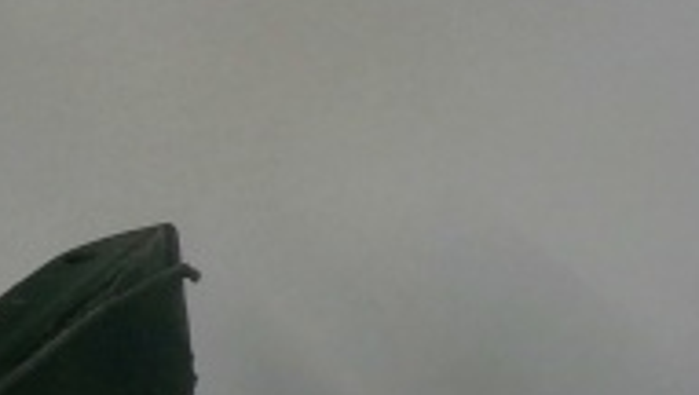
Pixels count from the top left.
Query: Depth check: which is nearer the camera, point (254,148) or point (678,235)? Reply in plain English.
Result: The closer one is point (678,235).
Query: Depth check: which is nearer the camera, point (492,74) or point (462,287)? Reply in plain English.
Result: The closer one is point (462,287).
Query: So how far away from us is point (386,148) in this picture? Reply in plain English.
Result: The depth is 19.1 centimetres.
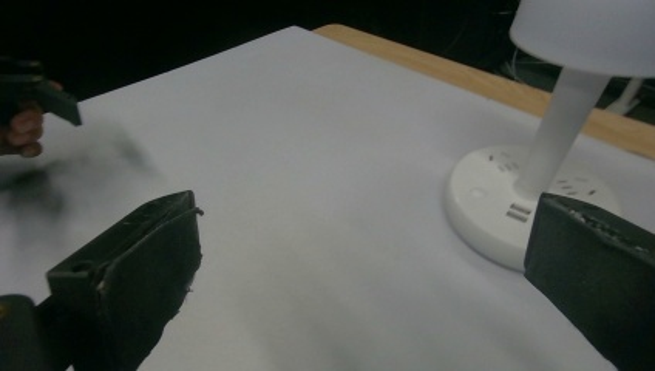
Query: Depth check: which is nearer the camera, point (538,266) or point (410,90)? Reply in plain English.
Result: The closer one is point (538,266).
Query: Depth check: which is nearer the camera, point (359,85) or point (302,340)? Reply in plain English.
Result: The closer one is point (302,340).
Query: So how far away from us is point (213,98) in this picture? Reply in plain English.
Result: The depth is 45.4 centimetres.
